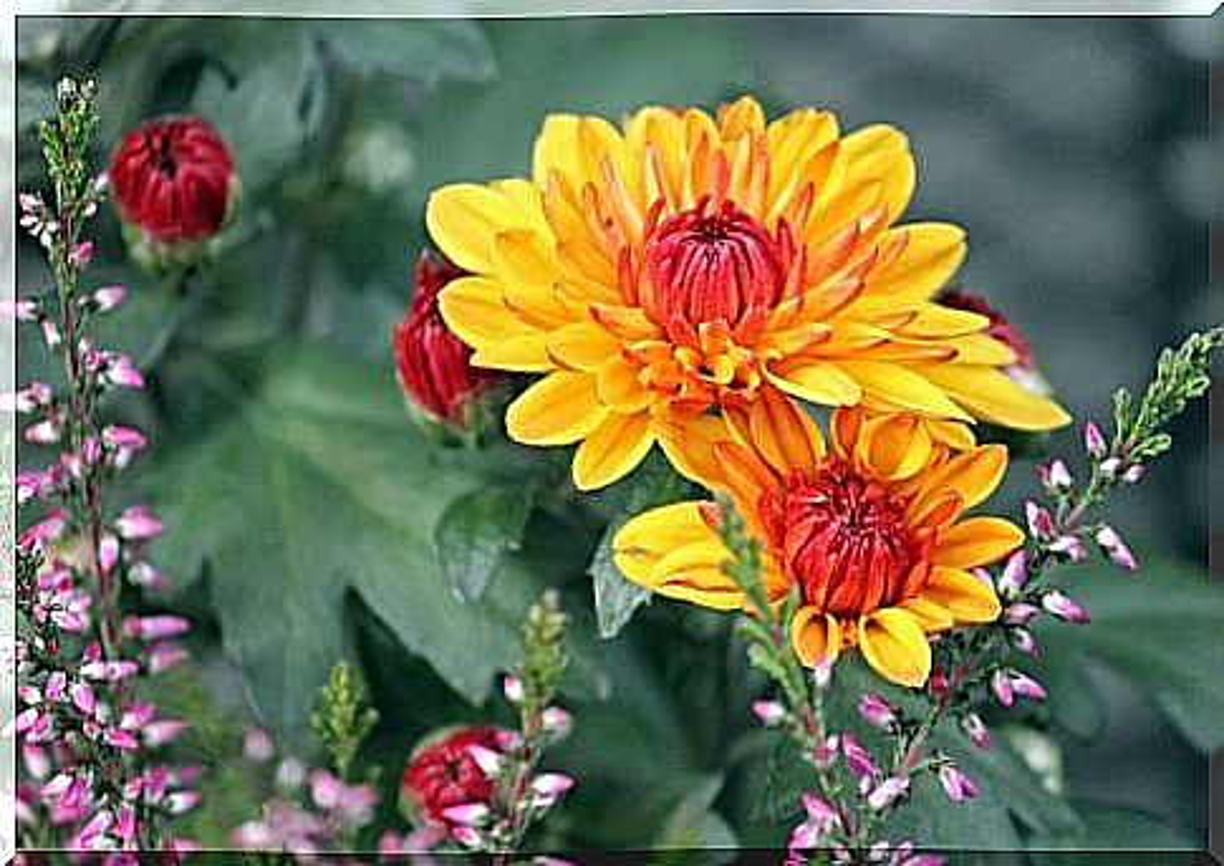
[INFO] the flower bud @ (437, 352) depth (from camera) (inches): 13
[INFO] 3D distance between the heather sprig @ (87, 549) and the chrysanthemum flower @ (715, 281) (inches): 3
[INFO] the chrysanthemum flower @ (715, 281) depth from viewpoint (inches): 12
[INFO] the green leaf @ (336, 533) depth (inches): 14
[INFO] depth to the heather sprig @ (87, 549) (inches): 13
